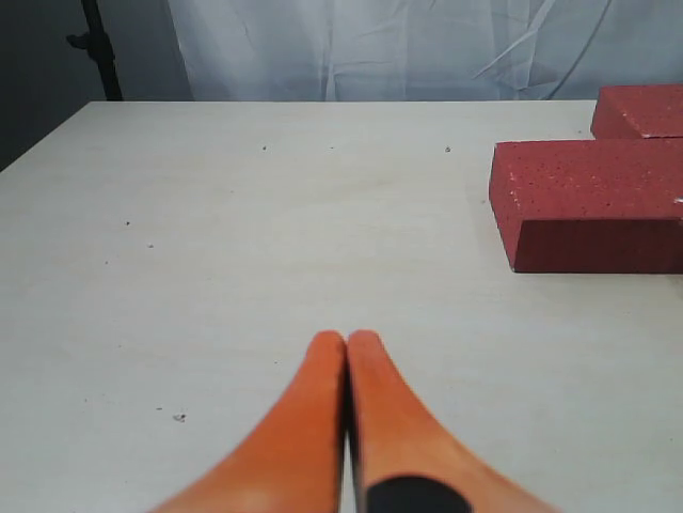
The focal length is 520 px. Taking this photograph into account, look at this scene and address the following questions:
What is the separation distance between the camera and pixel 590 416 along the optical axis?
29.4 centimetres

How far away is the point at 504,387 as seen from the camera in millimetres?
312

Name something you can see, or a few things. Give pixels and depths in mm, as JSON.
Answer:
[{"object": "end brick", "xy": [592, 204], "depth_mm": 374}, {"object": "dark stand", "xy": [101, 48], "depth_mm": 737}]

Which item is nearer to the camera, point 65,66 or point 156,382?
point 156,382

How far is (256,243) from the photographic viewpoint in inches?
17.27

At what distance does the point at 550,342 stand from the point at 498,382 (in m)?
0.050

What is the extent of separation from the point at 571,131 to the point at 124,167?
0.484m

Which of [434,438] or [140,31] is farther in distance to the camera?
[140,31]

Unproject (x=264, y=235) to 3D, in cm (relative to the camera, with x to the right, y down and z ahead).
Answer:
(-6.4, 0.3, 44.7)

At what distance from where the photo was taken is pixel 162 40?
74.7 cm

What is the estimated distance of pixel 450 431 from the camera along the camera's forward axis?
29.0 centimetres

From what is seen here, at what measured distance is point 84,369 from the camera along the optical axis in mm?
337

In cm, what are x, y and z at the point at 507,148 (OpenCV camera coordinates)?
(14.3, -7.2, 44.8)

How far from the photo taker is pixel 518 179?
0.406m

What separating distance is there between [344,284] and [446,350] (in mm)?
92

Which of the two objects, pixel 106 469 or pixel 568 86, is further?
pixel 568 86

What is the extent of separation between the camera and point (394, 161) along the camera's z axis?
0.544m

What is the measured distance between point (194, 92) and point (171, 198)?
334 millimetres
